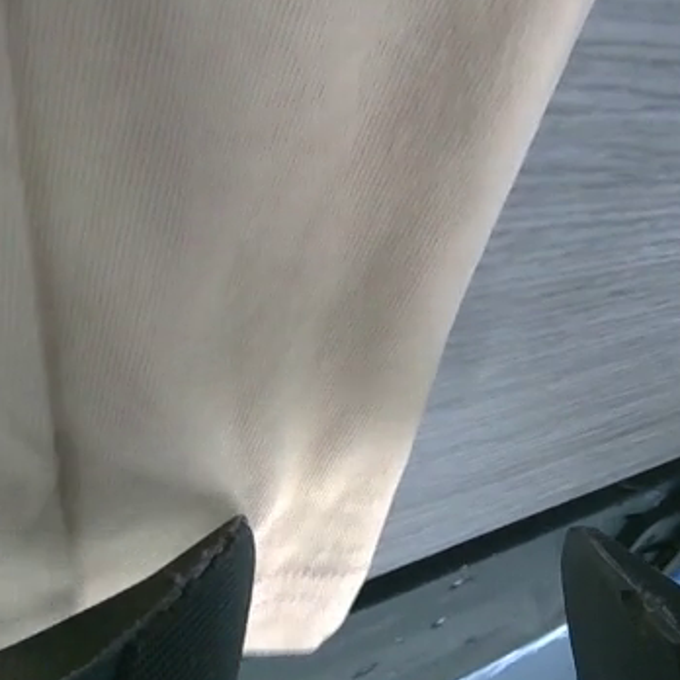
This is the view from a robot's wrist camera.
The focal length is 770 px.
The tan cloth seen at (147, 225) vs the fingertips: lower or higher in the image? The tan cloth seen at (147, 225) is higher in the image.
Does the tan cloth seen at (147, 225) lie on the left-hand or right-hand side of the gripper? I'd say left.
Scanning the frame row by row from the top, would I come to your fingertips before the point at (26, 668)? Yes.
